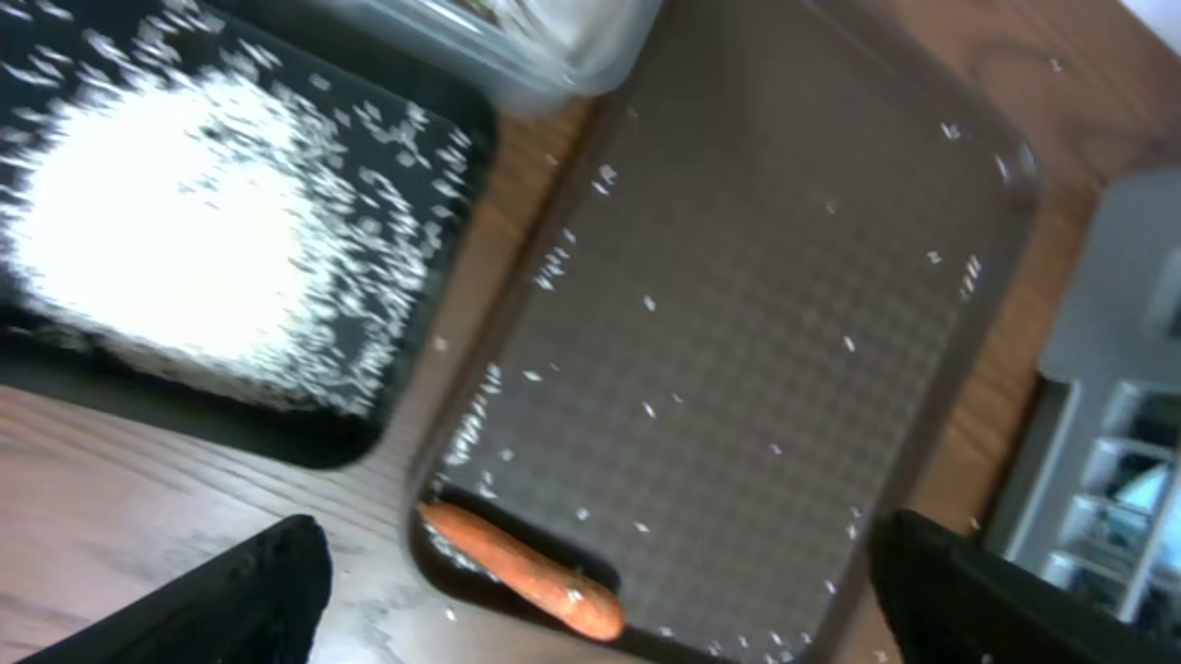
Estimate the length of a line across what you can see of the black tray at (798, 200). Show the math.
True size: about 38.6 cm
Opposite edges: (610, 586), (903, 35)
Apparent size = sqrt((903 - 610)^2 + (586 - 35)^2) = 624 px
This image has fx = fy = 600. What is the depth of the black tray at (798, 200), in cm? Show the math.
Depth = focal length * true size / apparent size = 600 * 38.6 / 624 = 37.1 cm
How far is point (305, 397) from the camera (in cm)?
29.5
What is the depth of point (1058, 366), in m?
0.420
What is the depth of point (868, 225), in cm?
38.3
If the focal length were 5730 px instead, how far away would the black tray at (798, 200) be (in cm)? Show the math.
Depth = focal length * true size / apparent size = 5730 * 38.6 / 624 = 354.5 cm
